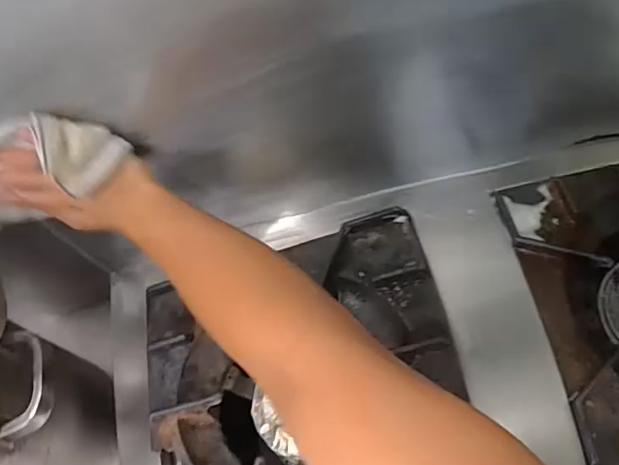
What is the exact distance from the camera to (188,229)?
0.369 m

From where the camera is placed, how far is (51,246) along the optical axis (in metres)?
0.622

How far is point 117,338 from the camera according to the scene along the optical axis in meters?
0.563

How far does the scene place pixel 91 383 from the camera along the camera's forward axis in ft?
1.789

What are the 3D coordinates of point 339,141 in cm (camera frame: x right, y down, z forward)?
(3.3, -10.4, 58.3)

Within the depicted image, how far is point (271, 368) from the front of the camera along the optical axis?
0.286 meters

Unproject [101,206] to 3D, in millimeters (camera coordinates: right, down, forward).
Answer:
(-178, -28, 423)

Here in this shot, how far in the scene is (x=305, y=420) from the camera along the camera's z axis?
257 millimetres

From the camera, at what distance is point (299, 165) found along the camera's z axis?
1.909 feet

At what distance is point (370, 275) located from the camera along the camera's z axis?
1.675ft

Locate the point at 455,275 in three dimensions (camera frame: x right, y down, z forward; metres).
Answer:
(0.141, 0.039, 0.490)

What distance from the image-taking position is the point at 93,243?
0.607 m
